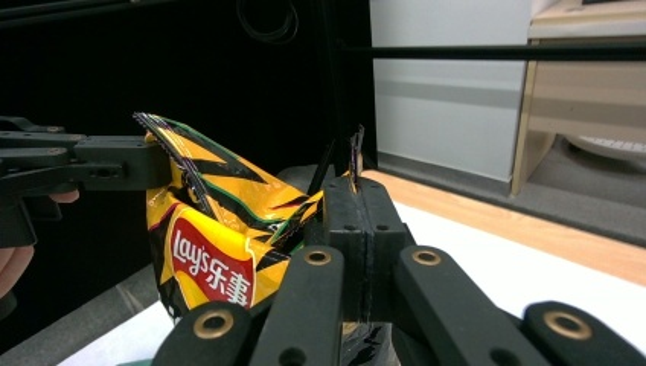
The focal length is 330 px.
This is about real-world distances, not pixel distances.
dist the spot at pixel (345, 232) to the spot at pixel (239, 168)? 12.9 centimetres
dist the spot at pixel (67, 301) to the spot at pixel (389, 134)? 158.0 centimetres
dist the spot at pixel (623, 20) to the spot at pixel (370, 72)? 81.4 centimetres
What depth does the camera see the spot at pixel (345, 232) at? 7.8 centimetres
